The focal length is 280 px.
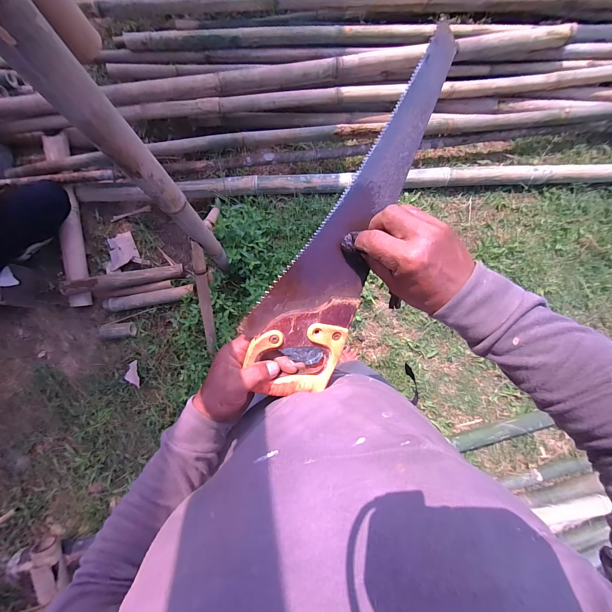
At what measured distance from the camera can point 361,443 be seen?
0.26m

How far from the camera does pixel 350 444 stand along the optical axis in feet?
0.85

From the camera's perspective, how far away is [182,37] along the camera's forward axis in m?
1.32

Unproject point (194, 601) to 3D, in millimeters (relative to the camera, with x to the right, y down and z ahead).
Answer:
(-63, 168, 159)

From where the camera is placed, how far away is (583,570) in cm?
15.1

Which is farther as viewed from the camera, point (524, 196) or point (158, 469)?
point (524, 196)

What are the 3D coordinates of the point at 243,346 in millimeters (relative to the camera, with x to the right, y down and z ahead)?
(-78, 50, 347)

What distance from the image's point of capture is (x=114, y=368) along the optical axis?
4.448 ft

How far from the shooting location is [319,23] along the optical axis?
1.39 m

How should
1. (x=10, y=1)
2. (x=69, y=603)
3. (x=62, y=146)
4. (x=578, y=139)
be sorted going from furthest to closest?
(x=578, y=139) > (x=62, y=146) > (x=69, y=603) > (x=10, y=1)

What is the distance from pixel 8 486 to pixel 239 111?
211.7 cm

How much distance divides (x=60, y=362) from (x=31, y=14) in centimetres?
158.1

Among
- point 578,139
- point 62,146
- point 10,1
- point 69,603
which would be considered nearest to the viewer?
point 10,1

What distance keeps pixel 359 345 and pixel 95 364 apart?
1.26m

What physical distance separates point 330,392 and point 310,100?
152.8 cm

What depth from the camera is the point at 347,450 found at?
0.827ft

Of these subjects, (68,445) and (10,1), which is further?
(68,445)

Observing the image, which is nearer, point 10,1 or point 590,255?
point 10,1

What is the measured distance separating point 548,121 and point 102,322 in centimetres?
238.4

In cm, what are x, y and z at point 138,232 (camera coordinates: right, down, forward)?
(-85.3, -37.4, 143.0)

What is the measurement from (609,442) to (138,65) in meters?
2.04

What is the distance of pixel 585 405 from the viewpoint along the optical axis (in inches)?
9.10

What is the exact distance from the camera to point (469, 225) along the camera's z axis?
1340 millimetres
